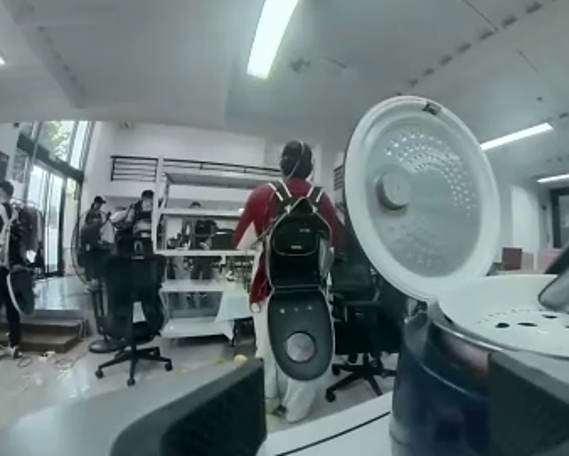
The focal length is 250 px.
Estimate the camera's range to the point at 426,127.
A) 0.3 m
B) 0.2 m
A
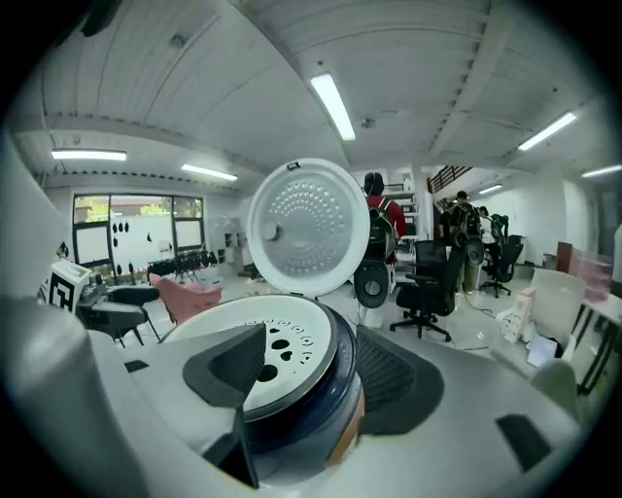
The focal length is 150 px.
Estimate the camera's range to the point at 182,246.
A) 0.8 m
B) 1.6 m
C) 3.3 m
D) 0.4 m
C
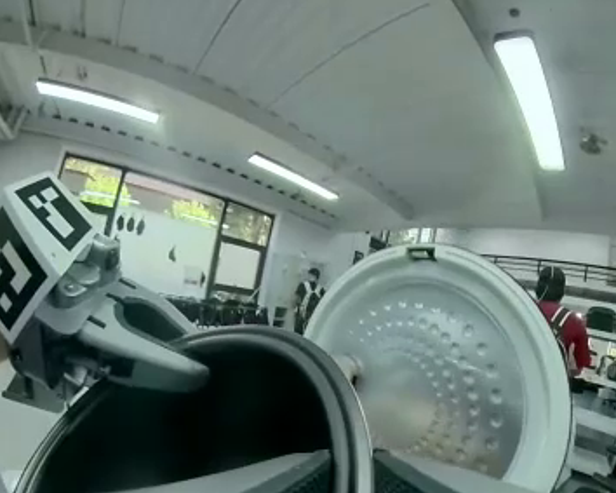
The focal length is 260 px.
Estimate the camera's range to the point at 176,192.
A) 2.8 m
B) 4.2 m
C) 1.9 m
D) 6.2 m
B
